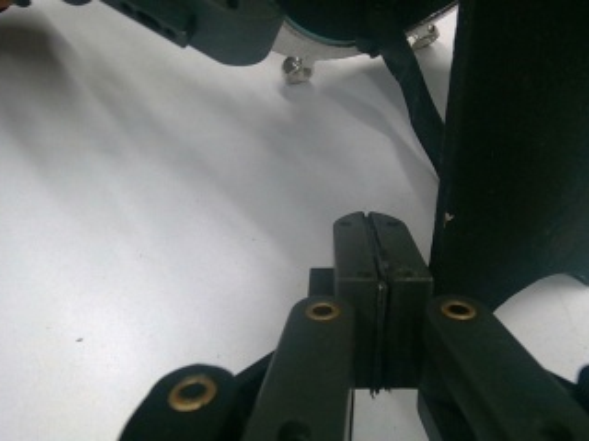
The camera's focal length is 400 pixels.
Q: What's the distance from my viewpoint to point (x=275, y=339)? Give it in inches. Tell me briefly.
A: The estimated depth of point (x=275, y=339) from the camera is 4.2 inches.
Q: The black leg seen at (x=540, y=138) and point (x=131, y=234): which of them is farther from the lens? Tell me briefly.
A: Of the two, the black leg seen at (x=540, y=138) and point (x=131, y=234), the farther is point (x=131, y=234).
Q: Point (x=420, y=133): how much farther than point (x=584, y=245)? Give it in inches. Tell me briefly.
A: In this image, point (x=420, y=133) is behind point (x=584, y=245) by roughly 1.4 inches.
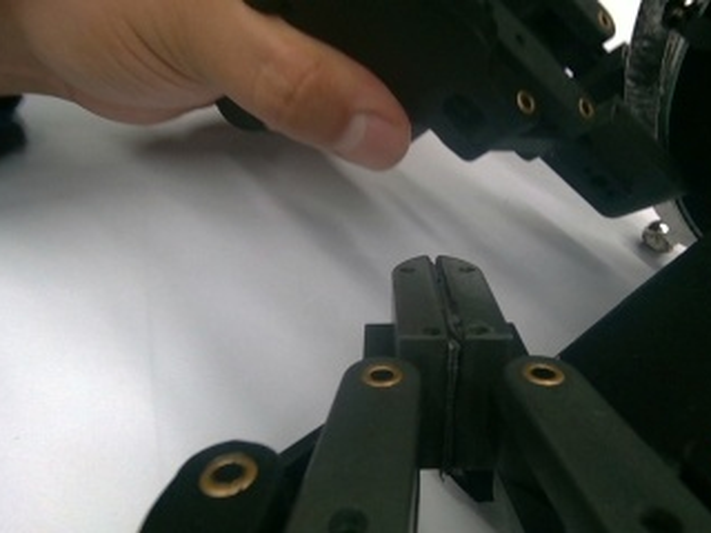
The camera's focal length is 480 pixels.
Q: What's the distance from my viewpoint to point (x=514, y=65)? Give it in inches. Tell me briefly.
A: The estimated depth of point (x=514, y=65) from the camera is 3.5 inches.
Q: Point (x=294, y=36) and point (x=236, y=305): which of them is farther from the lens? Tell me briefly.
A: Of the two, point (x=294, y=36) and point (x=236, y=305), the farther is point (x=236, y=305).
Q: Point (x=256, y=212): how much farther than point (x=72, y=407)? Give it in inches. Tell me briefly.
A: In this image, point (x=256, y=212) is behind point (x=72, y=407) by roughly 1.6 inches.
